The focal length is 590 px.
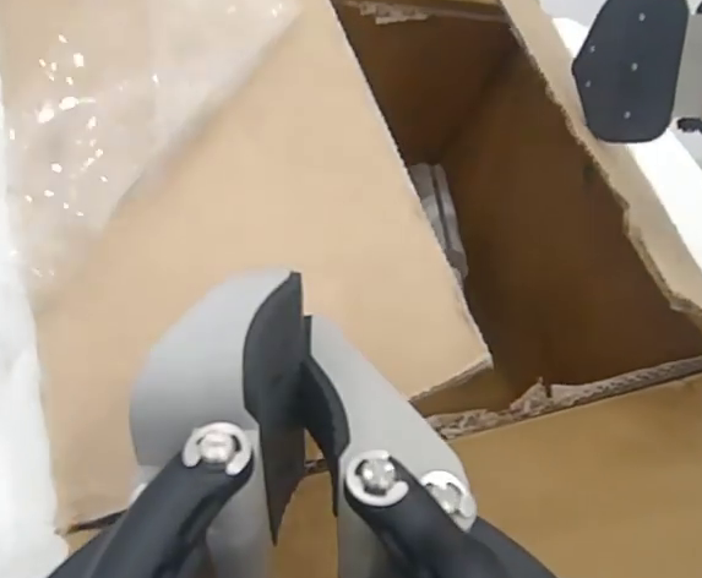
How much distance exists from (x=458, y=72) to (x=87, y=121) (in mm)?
247

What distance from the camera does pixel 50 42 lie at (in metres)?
0.22

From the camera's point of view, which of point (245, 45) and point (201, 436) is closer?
point (201, 436)

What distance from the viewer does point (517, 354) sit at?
404mm

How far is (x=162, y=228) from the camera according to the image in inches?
7.55

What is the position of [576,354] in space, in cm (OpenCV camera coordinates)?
(13.5, 4.0, 36.3)

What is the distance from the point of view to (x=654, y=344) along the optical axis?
1.043ft

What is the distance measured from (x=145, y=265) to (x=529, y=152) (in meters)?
0.27

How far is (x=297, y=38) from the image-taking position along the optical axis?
23.3cm

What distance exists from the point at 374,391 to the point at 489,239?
318 millimetres

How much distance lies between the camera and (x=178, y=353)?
98 mm

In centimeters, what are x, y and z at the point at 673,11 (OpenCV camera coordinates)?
(12.1, -10.5, 23.2)

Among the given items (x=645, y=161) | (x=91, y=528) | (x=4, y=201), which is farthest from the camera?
(x=645, y=161)

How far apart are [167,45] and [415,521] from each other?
0.666 feet

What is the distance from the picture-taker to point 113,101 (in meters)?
0.21

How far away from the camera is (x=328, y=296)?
18.9cm

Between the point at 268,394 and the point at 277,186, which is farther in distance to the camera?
the point at 277,186
